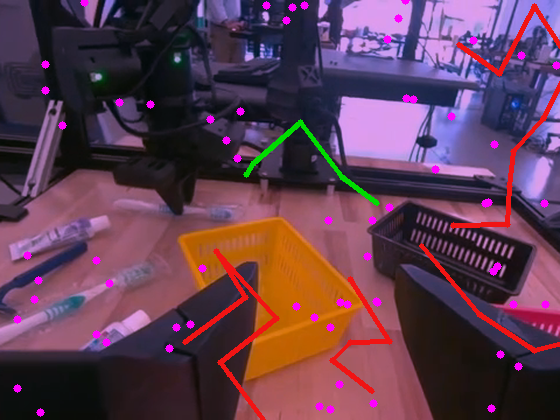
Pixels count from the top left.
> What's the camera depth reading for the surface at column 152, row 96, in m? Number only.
0.402
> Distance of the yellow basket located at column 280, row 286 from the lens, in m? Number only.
0.395
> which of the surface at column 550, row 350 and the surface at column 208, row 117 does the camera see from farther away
surface at column 208, row 117
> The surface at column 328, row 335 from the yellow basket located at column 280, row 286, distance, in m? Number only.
0.100
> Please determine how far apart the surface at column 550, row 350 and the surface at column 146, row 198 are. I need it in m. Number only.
0.551
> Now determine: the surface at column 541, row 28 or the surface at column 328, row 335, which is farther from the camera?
surface at column 541, row 28
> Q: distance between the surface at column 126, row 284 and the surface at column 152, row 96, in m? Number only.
0.194
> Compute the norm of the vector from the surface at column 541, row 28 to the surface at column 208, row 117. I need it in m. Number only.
4.481
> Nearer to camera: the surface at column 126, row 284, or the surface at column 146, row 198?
surface at column 126, row 284
